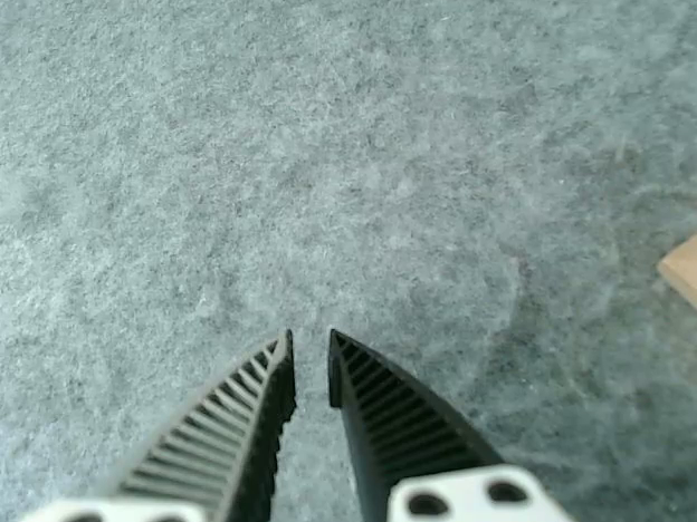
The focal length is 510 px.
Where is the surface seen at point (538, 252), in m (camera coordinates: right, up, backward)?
(0.056, 0.002, -0.152)

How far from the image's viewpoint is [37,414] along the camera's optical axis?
18.4cm

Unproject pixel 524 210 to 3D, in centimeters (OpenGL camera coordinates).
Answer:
(5.4, 1.6, -15.9)

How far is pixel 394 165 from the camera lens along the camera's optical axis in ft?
0.568

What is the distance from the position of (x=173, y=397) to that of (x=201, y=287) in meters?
0.039

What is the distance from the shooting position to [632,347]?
0.142 metres

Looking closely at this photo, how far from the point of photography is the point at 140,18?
9.01 inches

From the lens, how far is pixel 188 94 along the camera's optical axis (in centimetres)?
20.6

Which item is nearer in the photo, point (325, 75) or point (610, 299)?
point (610, 299)

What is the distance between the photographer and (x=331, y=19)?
20.2 cm

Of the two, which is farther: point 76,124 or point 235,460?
point 76,124

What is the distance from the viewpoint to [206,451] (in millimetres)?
84

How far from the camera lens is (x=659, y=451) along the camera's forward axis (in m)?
0.132

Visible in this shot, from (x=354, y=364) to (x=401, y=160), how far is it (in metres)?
0.081

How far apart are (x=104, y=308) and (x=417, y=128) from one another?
13.2cm

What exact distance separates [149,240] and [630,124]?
0.171 meters

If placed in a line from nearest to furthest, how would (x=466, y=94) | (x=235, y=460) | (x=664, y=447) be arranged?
(x=235, y=460)
(x=664, y=447)
(x=466, y=94)

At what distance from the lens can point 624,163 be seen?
0.519ft

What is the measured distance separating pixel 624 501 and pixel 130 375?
6.23 inches

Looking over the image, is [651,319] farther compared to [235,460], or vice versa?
[651,319]

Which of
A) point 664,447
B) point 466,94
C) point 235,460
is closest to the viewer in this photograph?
point 235,460

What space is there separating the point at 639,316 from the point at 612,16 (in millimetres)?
103

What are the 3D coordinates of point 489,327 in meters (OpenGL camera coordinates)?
(0.041, -0.019, -0.147)
